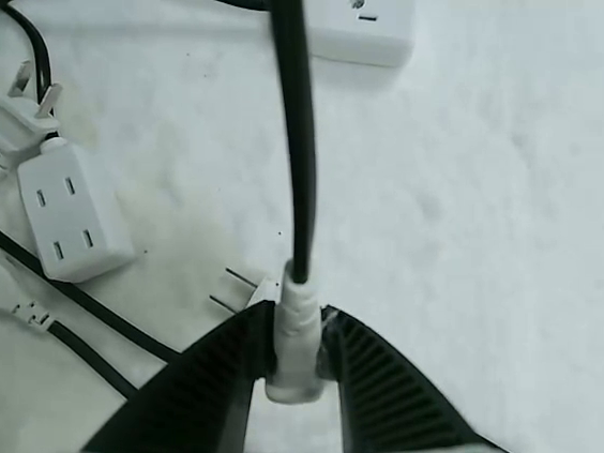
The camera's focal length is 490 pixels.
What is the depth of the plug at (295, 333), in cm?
12.2
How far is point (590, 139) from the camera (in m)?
0.197
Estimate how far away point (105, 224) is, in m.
0.184
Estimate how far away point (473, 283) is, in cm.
19.4
